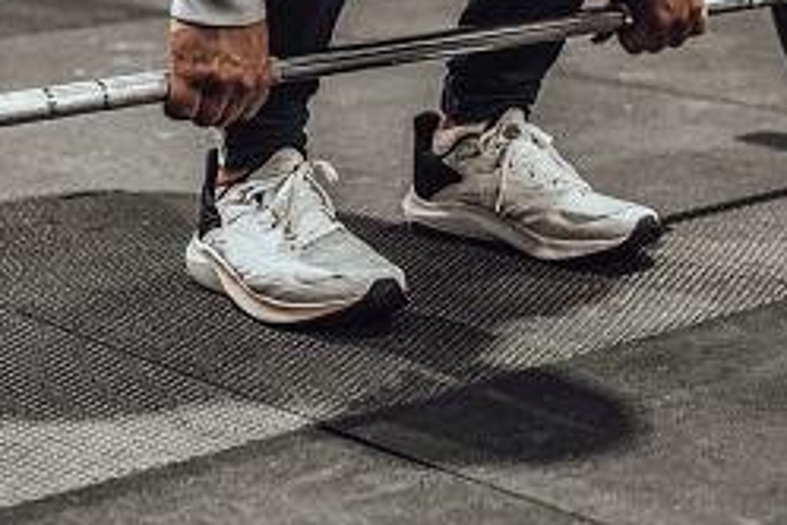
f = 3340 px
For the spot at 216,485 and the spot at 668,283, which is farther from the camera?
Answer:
spot at 668,283
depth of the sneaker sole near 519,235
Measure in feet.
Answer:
11.0
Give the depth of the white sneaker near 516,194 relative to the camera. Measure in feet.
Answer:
10.9
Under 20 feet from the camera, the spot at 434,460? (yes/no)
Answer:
Yes
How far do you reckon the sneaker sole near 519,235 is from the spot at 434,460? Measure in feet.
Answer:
1.9
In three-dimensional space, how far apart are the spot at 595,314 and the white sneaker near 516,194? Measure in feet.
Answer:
0.7
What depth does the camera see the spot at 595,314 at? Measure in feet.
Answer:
10.4
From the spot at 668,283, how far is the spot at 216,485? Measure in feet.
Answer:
2.2
